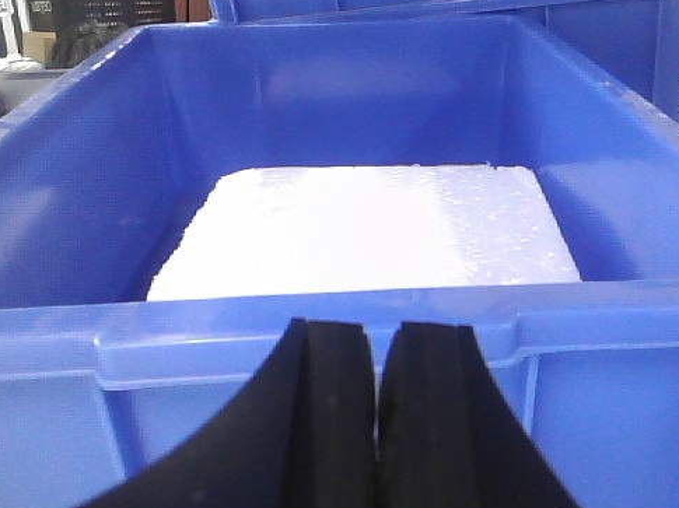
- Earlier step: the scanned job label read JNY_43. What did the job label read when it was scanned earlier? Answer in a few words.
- JNY_43
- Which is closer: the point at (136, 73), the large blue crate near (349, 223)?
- the large blue crate near (349, 223)
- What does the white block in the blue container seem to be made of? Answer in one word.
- Foam
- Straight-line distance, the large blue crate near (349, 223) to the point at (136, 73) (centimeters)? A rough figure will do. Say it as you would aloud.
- twenty-four centimetres
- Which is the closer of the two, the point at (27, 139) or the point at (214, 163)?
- the point at (27, 139)
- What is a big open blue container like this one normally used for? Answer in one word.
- Storage
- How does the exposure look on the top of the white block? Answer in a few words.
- Very bright and washed out
